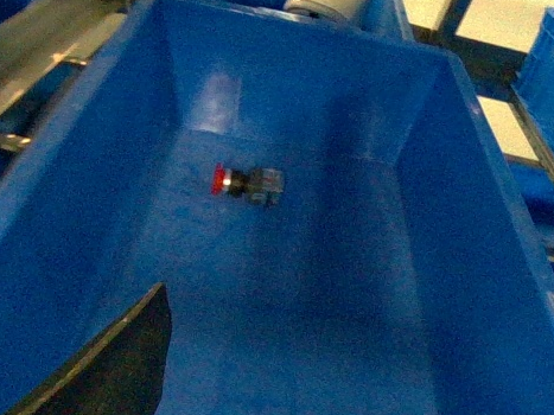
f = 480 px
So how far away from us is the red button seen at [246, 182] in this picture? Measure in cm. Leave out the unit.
54.3

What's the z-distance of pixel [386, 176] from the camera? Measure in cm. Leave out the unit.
62.0

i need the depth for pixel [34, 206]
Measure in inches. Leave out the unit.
11.8

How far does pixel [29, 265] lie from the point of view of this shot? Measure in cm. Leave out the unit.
30.4

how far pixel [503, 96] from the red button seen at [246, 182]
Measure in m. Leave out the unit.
0.720

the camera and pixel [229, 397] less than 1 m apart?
yes

